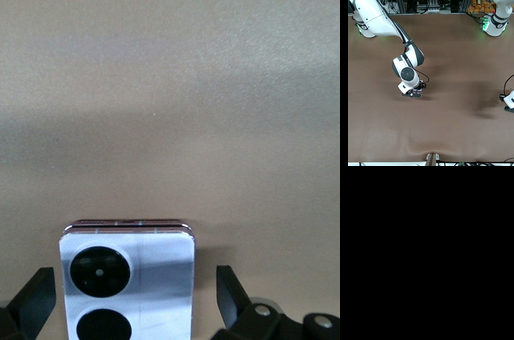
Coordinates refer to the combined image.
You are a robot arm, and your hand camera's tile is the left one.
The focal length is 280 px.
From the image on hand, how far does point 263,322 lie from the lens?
3.91 inches

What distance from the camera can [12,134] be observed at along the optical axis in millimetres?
138

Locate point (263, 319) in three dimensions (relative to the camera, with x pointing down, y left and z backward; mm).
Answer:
(54, -34, -101)

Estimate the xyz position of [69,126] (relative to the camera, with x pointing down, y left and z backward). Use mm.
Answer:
(-23, 52, -140)

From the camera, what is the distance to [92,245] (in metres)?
0.139

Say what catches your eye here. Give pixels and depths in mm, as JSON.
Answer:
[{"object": "lavender phone", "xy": [128, 283], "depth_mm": 146}]

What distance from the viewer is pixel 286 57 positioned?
140 millimetres

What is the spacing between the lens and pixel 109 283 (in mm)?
144

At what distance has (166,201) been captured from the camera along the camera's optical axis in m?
0.154

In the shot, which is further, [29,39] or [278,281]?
[278,281]

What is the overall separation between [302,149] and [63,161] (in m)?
0.129

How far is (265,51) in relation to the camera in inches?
5.45

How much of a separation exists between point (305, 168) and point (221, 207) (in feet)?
0.165

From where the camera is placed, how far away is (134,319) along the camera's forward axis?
0.153 m

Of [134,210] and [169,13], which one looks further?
[134,210]

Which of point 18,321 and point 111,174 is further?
point 111,174

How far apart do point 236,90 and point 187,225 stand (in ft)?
0.253

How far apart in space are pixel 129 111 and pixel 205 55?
0.046 meters
